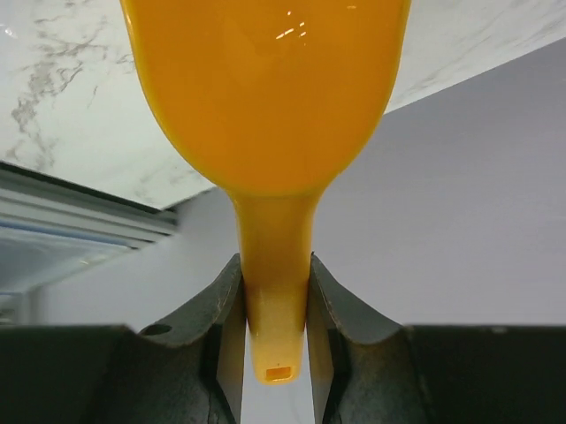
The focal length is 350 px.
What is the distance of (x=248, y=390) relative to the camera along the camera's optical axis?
1.249 ft

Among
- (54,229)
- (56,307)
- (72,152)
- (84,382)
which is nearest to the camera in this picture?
(84,382)

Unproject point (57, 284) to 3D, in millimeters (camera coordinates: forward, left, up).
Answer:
(536, 350, -113)

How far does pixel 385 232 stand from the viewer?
359mm

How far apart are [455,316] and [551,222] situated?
0.12 m

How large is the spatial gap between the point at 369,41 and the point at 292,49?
0.02 m

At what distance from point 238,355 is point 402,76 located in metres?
0.25

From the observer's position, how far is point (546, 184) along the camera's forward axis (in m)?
0.31

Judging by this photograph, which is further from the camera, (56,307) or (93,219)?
(56,307)

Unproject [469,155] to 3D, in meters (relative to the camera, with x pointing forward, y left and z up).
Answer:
(0.339, -0.185, 0.057)

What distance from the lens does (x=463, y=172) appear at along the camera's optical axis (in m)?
0.34

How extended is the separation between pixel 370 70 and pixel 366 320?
0.06 meters

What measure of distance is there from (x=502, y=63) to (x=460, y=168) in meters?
0.10

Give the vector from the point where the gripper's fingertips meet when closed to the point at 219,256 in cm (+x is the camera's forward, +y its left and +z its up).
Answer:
(28.8, 7.6, -3.5)

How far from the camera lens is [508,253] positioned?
1.024ft

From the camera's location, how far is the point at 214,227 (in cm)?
44.7

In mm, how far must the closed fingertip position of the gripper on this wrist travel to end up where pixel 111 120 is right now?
164

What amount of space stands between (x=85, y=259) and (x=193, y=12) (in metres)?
0.49

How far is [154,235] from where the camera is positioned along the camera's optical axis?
1.505ft

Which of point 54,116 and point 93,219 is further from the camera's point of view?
point 93,219

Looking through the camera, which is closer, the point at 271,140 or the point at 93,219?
the point at 271,140

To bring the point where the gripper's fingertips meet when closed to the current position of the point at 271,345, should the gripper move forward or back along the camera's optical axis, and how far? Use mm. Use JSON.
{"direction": "back", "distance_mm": 23}

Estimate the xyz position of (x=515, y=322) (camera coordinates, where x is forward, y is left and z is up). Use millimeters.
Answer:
(301, -206, -97)

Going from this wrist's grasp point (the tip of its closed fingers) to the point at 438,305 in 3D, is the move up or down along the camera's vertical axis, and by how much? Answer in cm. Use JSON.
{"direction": "down", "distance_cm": 6.7}

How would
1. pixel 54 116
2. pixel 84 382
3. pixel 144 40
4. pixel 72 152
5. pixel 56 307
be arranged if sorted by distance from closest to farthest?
pixel 84 382, pixel 144 40, pixel 54 116, pixel 72 152, pixel 56 307

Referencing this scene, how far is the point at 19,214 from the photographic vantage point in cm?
31.7

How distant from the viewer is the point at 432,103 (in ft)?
1.18
